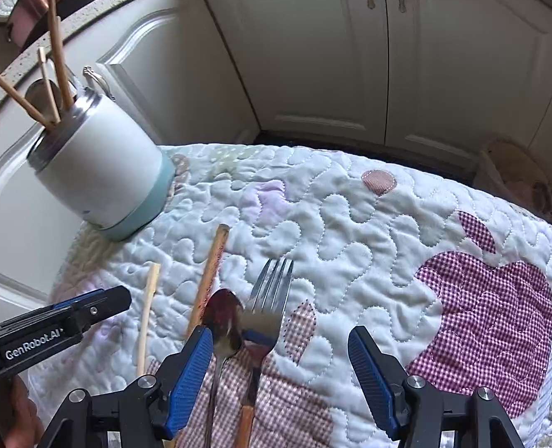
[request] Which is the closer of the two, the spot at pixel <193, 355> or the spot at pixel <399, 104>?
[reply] The spot at pixel <193, 355>
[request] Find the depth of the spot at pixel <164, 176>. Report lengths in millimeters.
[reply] Approx. 224 mm
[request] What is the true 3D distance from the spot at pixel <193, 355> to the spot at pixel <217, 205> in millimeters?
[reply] Approx. 133 mm
